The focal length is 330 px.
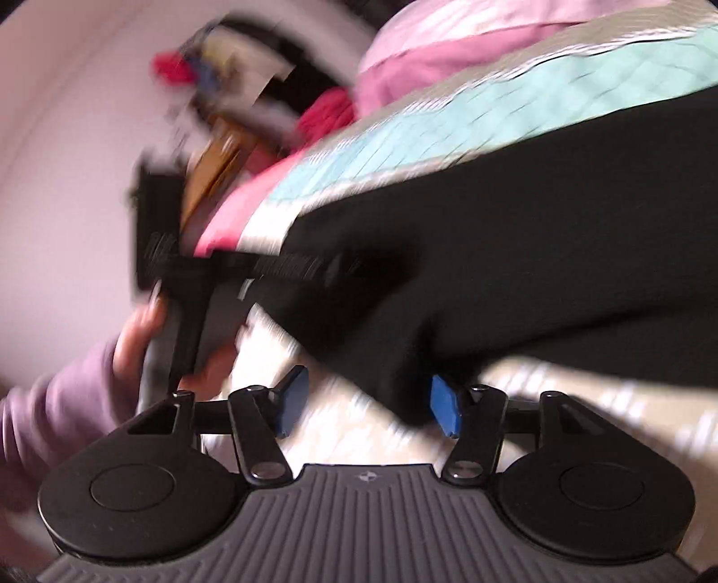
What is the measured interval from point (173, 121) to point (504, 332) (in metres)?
2.194

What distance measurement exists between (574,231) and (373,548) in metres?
0.145

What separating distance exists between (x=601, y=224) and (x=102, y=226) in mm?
2201

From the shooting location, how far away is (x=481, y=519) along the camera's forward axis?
43mm

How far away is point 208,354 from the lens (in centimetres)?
21.4

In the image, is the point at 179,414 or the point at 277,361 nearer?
the point at 179,414

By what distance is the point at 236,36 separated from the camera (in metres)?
1.418

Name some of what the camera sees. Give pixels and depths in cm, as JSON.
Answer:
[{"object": "pants", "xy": [516, 251], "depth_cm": 15.3}]

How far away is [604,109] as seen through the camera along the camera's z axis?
131 mm

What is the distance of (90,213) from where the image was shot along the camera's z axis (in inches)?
57.63

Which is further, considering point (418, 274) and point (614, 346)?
point (418, 274)

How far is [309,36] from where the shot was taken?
1.527 m

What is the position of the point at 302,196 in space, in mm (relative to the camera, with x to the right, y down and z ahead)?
(-91, -135, 469)

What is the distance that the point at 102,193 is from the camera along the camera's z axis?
4.872 feet

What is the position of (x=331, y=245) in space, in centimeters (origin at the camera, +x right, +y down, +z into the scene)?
(-3.1, -4.0, 30.9)

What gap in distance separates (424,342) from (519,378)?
5.4cm

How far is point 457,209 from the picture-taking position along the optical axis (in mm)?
201

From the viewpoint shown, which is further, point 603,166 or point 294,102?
point 294,102
